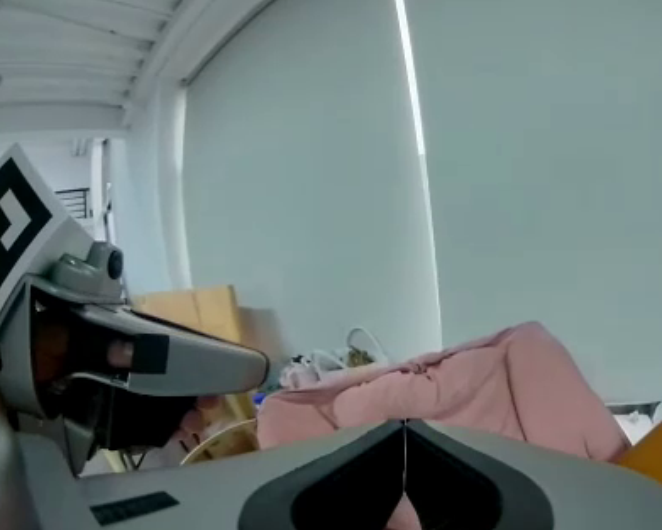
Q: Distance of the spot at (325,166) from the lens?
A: Close to 105.0 centimeters.
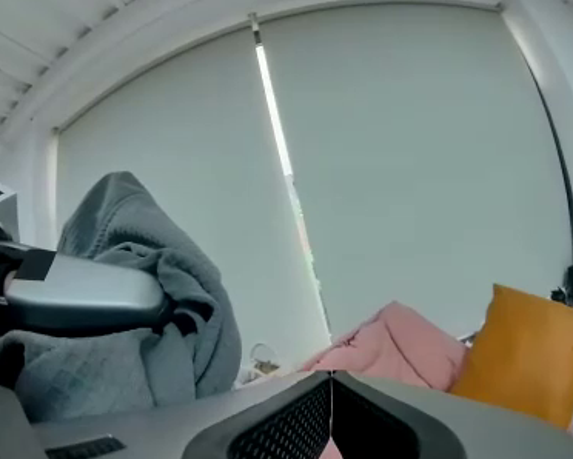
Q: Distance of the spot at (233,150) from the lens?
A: Close to 120.9 centimeters.
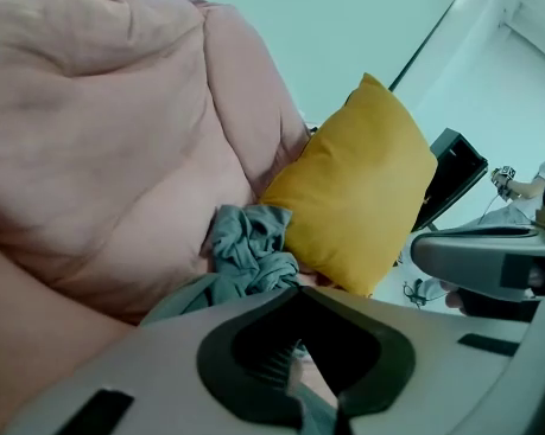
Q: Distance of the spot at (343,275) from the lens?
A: Close to 39.0 centimeters.
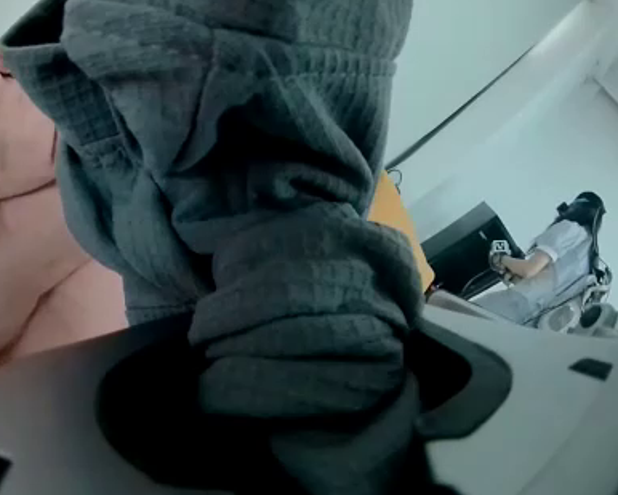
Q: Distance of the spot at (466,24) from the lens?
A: Close to 58.7 centimeters.
